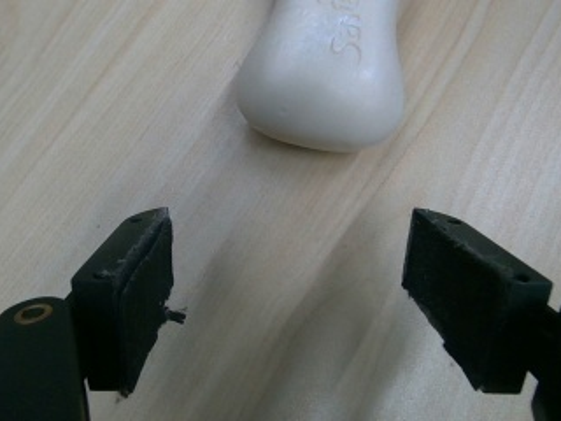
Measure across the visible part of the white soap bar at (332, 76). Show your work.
Real size ≈ 4.9 cm
Endpoints: (237, 76), (400, 76)
Size in the image = 400 − 237 = 163 px
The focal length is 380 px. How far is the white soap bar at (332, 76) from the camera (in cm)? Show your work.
Distance from the camera = focal length × real size ÷ size in the image = 380 × 4.9 ÷ 163 = 11.4 cm
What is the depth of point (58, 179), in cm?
13.6
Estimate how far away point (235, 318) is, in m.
0.12
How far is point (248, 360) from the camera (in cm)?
12.0
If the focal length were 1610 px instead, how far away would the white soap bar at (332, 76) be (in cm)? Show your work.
Distance from the camera = focal length × real size ÷ size in the image = 1610 × 4.9 ÷ 163 = 48.4 cm
